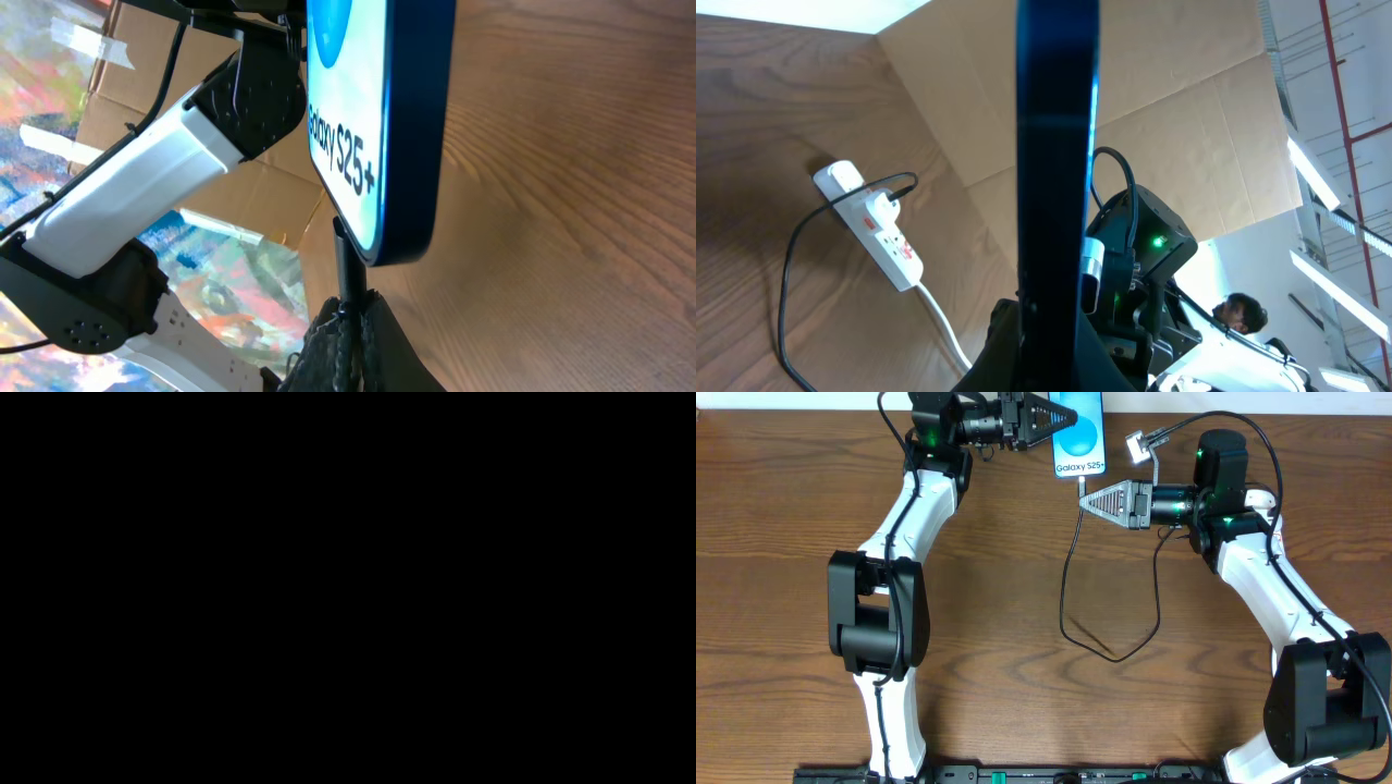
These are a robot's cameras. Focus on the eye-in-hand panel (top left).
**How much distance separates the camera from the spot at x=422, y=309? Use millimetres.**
about 460 millimetres

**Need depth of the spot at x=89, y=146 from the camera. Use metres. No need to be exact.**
about 0.84 metres

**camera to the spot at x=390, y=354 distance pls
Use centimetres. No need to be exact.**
about 6 centimetres

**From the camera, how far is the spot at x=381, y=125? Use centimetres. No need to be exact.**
about 5 centimetres

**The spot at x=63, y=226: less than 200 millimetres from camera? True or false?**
false

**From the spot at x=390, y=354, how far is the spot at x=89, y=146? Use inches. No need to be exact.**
about 40 inches

